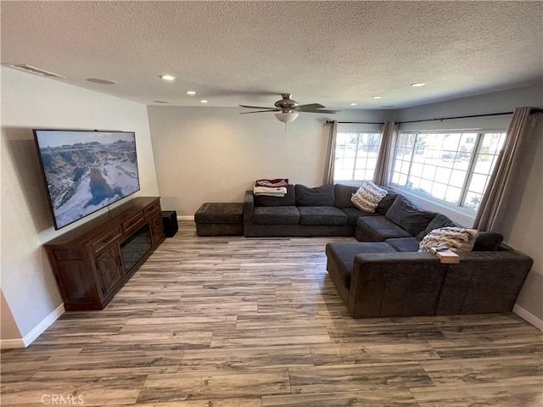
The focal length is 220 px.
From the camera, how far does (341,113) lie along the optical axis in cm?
461

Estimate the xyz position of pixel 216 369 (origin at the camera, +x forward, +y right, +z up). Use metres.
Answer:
(1.76, -0.44, -1.33)

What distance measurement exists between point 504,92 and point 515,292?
2.25 meters

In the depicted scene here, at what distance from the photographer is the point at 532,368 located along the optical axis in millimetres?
1785

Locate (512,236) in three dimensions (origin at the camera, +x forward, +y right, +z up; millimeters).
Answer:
(2375, 2616, -363)

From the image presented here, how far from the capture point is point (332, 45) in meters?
1.35

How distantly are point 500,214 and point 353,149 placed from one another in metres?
2.92

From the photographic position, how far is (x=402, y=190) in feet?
14.8

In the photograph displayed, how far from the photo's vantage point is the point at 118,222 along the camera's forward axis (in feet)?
8.69

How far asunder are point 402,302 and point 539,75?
2.40m

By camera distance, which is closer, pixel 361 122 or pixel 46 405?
pixel 46 405

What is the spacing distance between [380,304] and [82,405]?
254 centimetres

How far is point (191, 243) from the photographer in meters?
3.83

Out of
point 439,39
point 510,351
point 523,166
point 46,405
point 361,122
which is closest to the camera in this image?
point 439,39

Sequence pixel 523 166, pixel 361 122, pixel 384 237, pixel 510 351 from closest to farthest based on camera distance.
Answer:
pixel 510 351 < pixel 523 166 < pixel 384 237 < pixel 361 122

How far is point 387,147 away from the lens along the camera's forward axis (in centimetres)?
464

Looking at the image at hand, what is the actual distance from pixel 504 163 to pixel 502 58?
1.35 metres

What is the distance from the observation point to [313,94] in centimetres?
293

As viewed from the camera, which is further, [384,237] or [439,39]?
[384,237]

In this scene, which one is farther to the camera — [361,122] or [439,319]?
[361,122]

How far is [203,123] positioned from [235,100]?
52.9 inches

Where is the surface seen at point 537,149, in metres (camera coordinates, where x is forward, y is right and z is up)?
(2.19, 2.66, 0.54)

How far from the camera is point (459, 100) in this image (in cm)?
317
